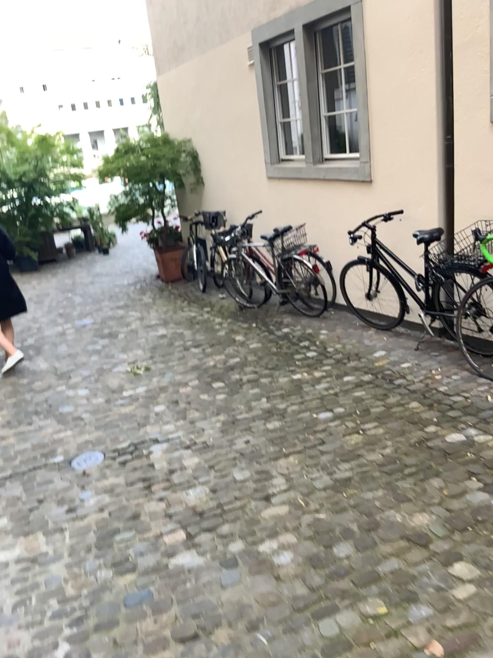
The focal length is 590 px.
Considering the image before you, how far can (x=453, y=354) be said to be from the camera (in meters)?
4.33

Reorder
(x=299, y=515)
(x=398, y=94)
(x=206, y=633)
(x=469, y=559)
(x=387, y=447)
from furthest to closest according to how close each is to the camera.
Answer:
(x=398, y=94) > (x=387, y=447) > (x=299, y=515) > (x=469, y=559) > (x=206, y=633)

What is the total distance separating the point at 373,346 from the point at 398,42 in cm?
234

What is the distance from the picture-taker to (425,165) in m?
4.44

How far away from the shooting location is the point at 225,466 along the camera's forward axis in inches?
122

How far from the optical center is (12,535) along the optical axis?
8.92 ft

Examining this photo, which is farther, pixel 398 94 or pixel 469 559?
pixel 398 94

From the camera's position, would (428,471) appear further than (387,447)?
No

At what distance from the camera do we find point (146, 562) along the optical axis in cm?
243

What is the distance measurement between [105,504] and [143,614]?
83cm

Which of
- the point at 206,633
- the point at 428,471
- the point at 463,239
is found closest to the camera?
the point at 206,633

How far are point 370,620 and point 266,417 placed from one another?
5.82 ft

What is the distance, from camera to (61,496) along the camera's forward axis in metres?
3.01

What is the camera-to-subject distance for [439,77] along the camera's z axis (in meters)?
4.11

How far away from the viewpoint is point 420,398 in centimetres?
369

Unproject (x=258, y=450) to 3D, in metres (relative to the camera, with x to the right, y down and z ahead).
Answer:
(0.07, 0.67, 3.25)

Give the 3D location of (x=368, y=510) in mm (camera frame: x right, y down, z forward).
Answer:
(531, 792, 2575)

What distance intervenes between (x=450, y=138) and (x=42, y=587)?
146 inches

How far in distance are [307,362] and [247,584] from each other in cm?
255

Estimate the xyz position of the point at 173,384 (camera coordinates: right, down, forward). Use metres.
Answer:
(-0.56, 0.42, 4.48)

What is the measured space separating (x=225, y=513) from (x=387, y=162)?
334cm

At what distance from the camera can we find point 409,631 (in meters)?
1.91
